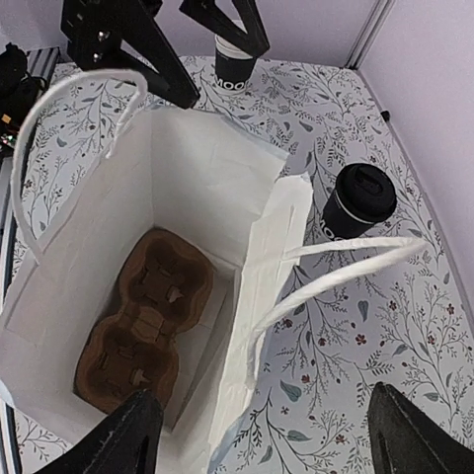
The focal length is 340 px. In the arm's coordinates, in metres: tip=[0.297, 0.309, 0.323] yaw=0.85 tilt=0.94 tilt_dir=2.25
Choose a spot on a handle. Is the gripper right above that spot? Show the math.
Handle: at (121, 74)
Going straight down, the gripper lands at: (226, 402)
Offset right in the picture ≈ -0.073 m
Offset up in the picture ≈ 0.154 m
Picture right, in the arm's axes = (cos(yaw), sin(yaw)) = (cos(0.85), sin(0.85)) = (0.660, 0.751)
Picture up, in the arm's axes = (-sin(yaw), cos(yaw)) = (-0.751, 0.660)
Move = offset right × picture right + offset up × picture up = -0.073 × (0.660, 0.751) + 0.154 × (-0.751, 0.660) = (-0.164, 0.047) m
New position = tip + move = (0.297, 0.309) + (-0.164, 0.047) = (0.133, 0.356) m
Distance to move = √((-0.164)² + 0.047²) = 0.171 m
Lined up (within 0.02 m)? 0.171 ≥ 0.02, so no
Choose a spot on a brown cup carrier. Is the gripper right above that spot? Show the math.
Brown cup carrier: at (165, 278)
Going straight down, the gripper lands at: (226, 402)
Offset right in the picture ≈ -0.049 m
Offset up in the picture ≈ 0.141 m
Picture right, in the arm's axes = (cos(yaw), sin(yaw)) = (cos(0.85), sin(0.85)) = (0.660, 0.751)
Picture up, in the arm's axes = (-sin(yaw), cos(yaw)) = (-0.751, 0.660)
Move = offset right × picture right + offset up × picture up = -0.049 × (0.660, 0.751) + 0.141 × (-0.751, 0.660) = (-0.138, 0.056) m
New position = tip + move = (0.297, 0.309) + (-0.138, 0.056) = (0.159, 0.365) m
Distance to move = √((-0.138)² + 0.056²) = 0.149 m
Lined up (within 0.02 m)? 0.149 ≥ 0.02, so no
